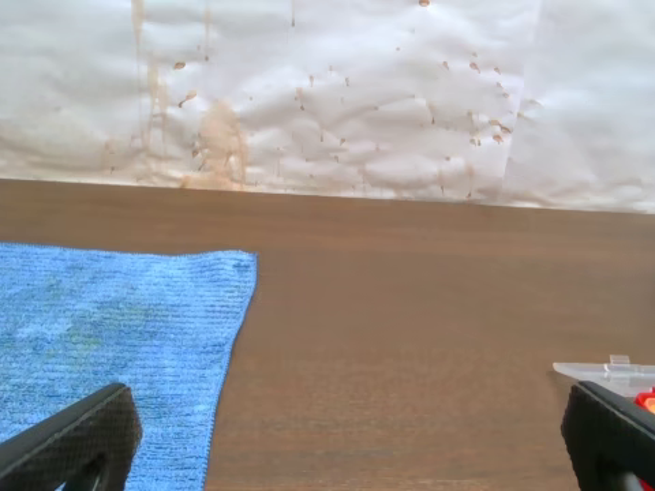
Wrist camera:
**Could you tell me how far to the left or right the blue cloth @ (x=47, y=322) is from the fingers?**
25.1 cm to the left

**Is the gripper going to be short of the blue cloth @ (x=47, y=322) even after moving 10 cm in the direction it points? Yes or no?**
yes

